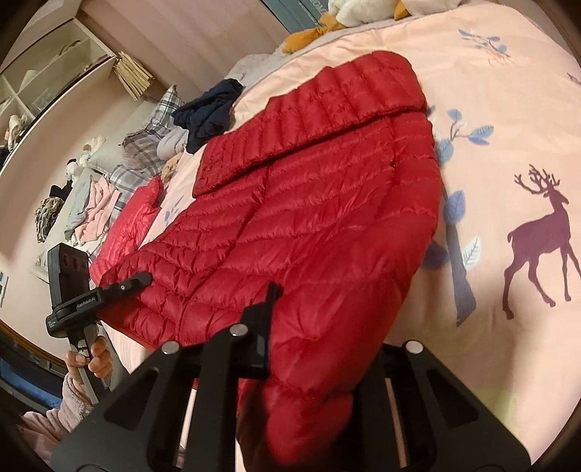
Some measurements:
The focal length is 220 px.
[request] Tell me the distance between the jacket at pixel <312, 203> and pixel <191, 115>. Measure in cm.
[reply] ~77.4cm.
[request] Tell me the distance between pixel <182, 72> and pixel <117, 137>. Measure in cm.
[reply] ~65.8cm.
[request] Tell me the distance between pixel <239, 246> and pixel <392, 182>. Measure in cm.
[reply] ~15.0cm.
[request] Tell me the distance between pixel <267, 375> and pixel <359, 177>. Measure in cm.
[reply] ~16.6cm.
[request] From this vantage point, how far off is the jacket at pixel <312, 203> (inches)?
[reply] ~7.8in.
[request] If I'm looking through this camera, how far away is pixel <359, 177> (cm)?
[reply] ~18.2cm.
